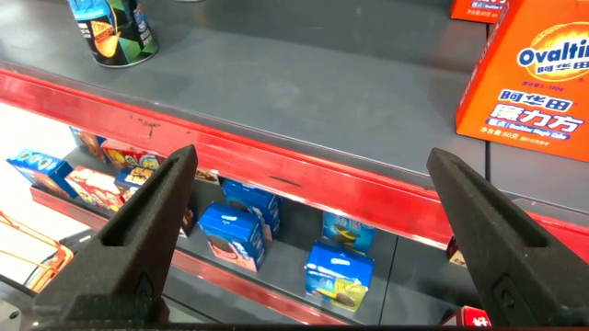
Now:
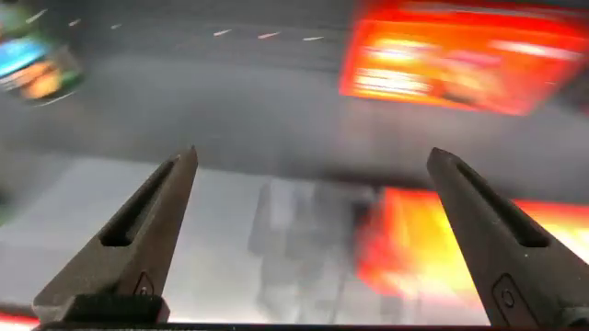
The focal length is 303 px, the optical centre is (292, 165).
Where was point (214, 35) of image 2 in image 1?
out of view
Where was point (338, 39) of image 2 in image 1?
out of view
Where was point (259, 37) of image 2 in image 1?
out of view
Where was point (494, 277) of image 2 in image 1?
on the gripper
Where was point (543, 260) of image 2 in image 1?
on the gripper
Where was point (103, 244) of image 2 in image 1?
on the gripper
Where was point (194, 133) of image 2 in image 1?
[302, 14]
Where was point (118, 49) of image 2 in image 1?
out of view
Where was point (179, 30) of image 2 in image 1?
out of view
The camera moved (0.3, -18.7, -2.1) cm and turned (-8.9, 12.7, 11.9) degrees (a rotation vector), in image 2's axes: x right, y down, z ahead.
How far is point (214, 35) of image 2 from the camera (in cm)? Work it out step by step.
In image 1: out of view, so can't triangulate
Estimated depth ≈ 36.1 cm
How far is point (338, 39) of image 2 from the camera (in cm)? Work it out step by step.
In image 1: out of view, so can't triangulate
Estimated depth ≈ 36.1 cm
